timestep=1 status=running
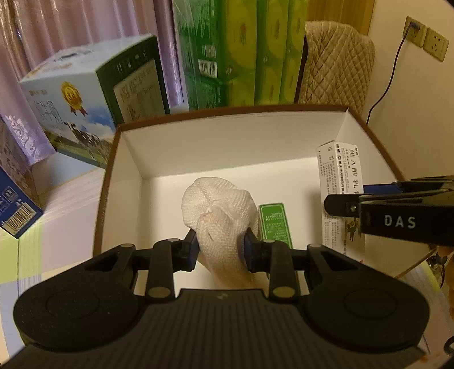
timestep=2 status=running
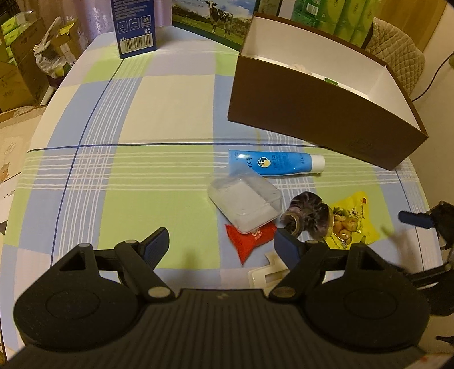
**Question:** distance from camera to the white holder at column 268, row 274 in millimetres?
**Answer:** 226

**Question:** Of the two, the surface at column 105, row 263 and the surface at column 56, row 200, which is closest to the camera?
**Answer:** surface at column 105, row 263

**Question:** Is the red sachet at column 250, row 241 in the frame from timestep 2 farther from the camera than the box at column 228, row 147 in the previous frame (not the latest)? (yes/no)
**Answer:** no

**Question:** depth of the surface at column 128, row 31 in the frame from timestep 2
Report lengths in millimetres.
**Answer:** 338

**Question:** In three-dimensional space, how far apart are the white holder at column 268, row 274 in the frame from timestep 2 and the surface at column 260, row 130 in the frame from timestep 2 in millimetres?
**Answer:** 217

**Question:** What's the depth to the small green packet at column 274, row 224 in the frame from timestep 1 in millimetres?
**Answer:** 233

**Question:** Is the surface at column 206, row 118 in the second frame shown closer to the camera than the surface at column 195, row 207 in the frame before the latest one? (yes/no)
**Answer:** no

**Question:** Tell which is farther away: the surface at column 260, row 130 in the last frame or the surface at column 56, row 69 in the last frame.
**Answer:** surface at column 56, row 69 in the last frame

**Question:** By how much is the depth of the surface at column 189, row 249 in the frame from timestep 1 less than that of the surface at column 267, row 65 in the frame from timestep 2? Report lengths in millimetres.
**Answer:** 122

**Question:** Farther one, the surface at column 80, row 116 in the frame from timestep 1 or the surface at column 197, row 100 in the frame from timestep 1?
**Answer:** surface at column 197, row 100 in the frame from timestep 1

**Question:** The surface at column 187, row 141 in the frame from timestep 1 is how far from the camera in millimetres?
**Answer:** 288

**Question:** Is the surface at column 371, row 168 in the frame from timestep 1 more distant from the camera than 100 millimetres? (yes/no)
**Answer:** yes

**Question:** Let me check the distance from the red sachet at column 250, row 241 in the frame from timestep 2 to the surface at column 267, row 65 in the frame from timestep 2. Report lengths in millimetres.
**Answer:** 209

